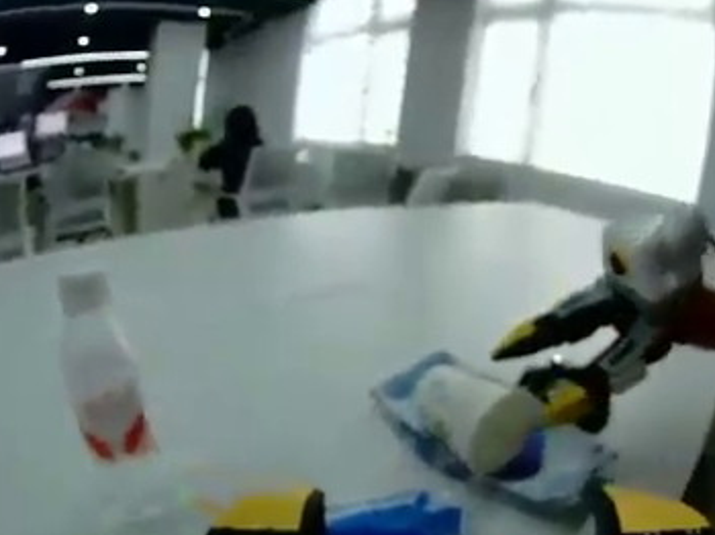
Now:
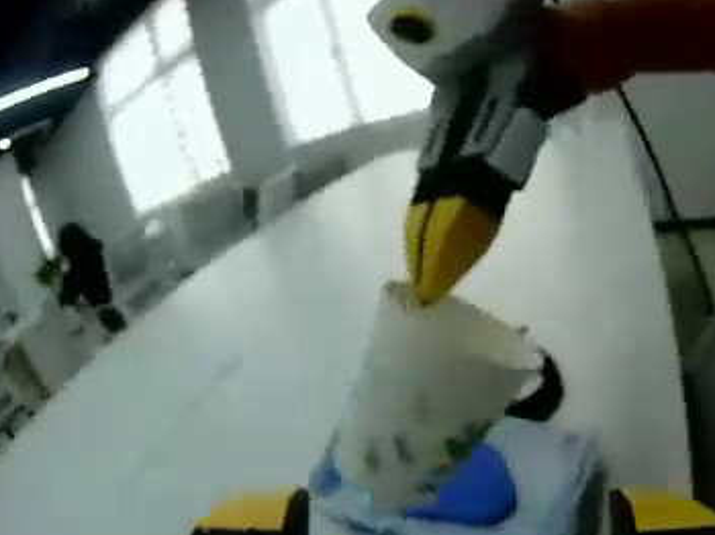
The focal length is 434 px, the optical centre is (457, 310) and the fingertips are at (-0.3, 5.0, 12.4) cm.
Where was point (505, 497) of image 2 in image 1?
[531, 461]
